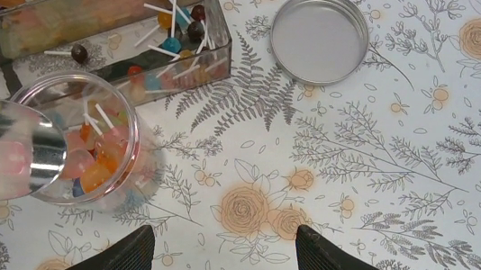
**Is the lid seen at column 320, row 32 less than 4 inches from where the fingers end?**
no

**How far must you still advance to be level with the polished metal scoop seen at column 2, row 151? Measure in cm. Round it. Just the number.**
6

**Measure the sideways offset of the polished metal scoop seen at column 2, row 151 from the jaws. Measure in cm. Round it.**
12 to the left

